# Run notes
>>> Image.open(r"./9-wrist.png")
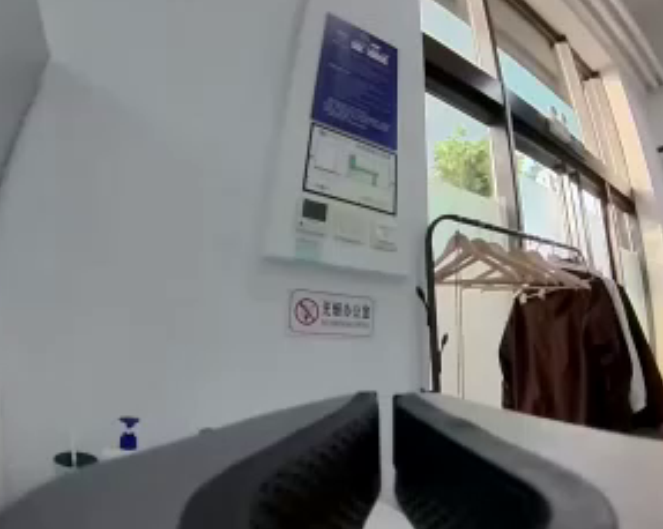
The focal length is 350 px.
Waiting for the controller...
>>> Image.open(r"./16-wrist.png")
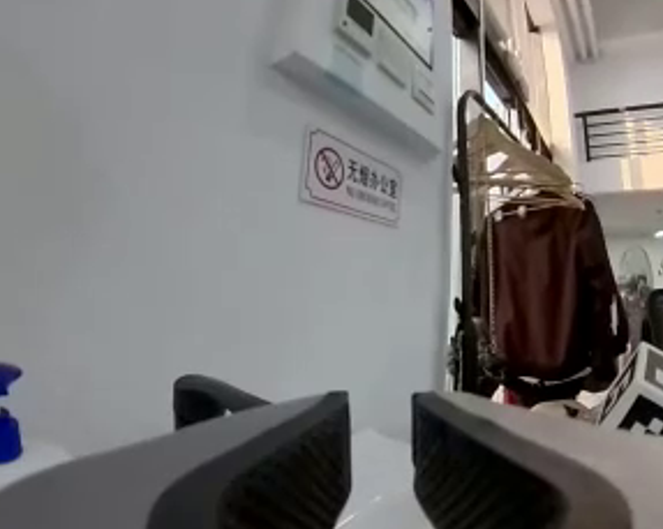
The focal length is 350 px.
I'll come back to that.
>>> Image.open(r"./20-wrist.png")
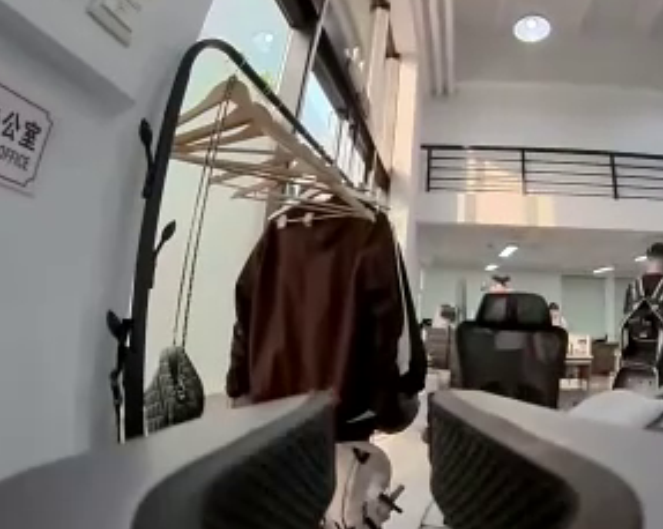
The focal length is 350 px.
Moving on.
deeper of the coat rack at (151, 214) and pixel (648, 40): Pixel (648, 40)
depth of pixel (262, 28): 1.4 meters
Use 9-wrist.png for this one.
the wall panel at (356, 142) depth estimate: 1.0 meters
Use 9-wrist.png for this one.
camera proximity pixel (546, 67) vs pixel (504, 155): Pixel (504, 155)
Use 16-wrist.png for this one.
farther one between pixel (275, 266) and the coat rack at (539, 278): The coat rack at (539, 278)
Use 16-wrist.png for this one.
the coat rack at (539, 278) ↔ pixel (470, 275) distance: 0.6 meters
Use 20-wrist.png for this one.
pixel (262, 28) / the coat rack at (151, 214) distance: 1.4 meters
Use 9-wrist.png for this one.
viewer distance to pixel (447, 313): 1.4 meters
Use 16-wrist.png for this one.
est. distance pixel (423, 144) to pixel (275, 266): 0.4 meters
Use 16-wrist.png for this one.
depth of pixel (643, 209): 4.0 meters
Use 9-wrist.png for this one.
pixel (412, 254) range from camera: 1.0 meters
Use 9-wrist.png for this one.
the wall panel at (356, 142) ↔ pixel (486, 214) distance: 1.2 meters
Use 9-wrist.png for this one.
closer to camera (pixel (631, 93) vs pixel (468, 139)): Pixel (468, 139)
